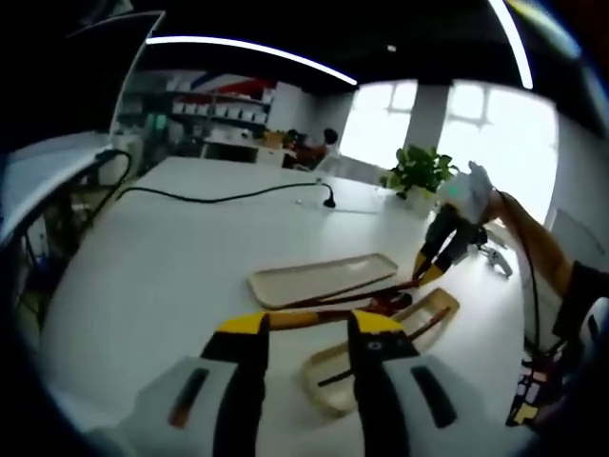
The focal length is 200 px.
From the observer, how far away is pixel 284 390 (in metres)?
0.103

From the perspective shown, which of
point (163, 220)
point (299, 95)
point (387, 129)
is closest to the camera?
point (163, 220)

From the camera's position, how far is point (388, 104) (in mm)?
2856

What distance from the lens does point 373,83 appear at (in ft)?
9.904

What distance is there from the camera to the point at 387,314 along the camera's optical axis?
0.637 feet

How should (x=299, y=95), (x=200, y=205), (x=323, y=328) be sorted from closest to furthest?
(x=323, y=328) → (x=200, y=205) → (x=299, y=95)

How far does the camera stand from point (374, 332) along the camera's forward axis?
3.20 inches

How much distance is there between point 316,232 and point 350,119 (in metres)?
4.099

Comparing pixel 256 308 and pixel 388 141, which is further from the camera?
pixel 388 141

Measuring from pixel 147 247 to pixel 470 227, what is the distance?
1.464 ft

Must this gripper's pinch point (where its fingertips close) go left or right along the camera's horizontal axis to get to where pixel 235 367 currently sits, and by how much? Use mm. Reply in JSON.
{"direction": "left", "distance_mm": 26}

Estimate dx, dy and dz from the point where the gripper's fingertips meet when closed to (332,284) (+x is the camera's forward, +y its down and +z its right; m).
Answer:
(0.115, 0.024, 0.029)

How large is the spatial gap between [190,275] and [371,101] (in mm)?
4079

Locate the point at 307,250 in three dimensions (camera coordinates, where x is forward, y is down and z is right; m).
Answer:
(0.304, 0.040, -0.006)

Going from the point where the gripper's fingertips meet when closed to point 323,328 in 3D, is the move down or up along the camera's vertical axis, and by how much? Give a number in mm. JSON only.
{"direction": "down", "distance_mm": 48}

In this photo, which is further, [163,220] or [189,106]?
[189,106]

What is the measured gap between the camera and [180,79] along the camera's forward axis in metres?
2.911

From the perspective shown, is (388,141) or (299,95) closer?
(388,141)

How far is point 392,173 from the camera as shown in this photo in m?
0.972

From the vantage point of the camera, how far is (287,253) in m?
0.281

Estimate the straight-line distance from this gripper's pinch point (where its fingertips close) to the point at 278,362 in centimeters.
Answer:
6.1

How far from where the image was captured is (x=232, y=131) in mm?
2581

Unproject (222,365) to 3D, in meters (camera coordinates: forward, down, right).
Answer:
(0.055, 0.053, -0.034)

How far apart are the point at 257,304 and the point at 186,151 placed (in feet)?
13.670

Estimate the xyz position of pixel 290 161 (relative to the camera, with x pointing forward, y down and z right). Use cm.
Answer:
(312.4, -103.3, -34.3)

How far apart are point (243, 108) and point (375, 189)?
419.9 centimetres

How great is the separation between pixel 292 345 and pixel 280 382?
0.039m
